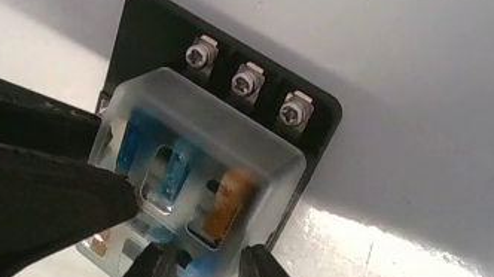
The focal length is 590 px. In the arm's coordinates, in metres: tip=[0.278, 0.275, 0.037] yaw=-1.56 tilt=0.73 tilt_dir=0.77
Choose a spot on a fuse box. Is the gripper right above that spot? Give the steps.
Fuse box: at (216, 179)
Going straight down, the gripper lands at: (196, 255)
Offset right in the picture ≈ 0.004 m
Offset up in the picture ≈ 0.021 m
Picture right, in the arm's axes = (cos(yaw), sin(yaw)) = (cos(-1.56), sin(-1.56)) = (0.011, -1.000)
Picture up, in the arm's axes = (-sin(yaw), cos(yaw)) = (1.000, 0.011)
Move = offset right × picture right + offset up × picture up = 0.004 × (0.011, -1.000) + 0.021 × (1.000, 0.011) = (0.021, -0.004) m
New position = tip + move = (0.278, 0.275) + (0.021, -0.004) = (0.299, 0.271) m
Distance to move = √(0.021² + (-0.004)²) = 0.021 m
Lined up (within 0.02 m)? 0.021 ≥ 0.02, so no
